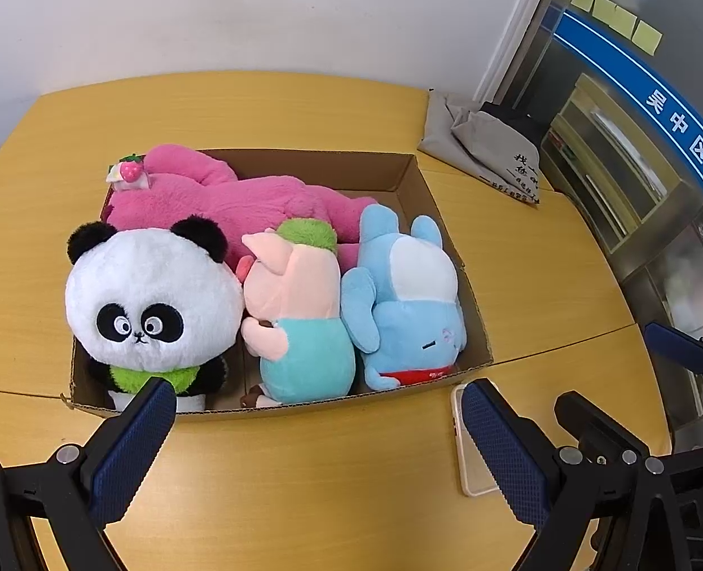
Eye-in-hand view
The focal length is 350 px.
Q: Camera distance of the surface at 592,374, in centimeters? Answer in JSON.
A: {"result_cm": 50.3}
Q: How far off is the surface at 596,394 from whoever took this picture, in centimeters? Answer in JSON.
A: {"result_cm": 48.5}
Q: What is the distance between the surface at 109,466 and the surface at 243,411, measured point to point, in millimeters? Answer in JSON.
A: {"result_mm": 228}
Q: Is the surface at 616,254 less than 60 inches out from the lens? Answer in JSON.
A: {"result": true}
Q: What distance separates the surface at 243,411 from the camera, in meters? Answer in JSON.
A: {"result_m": 0.279}
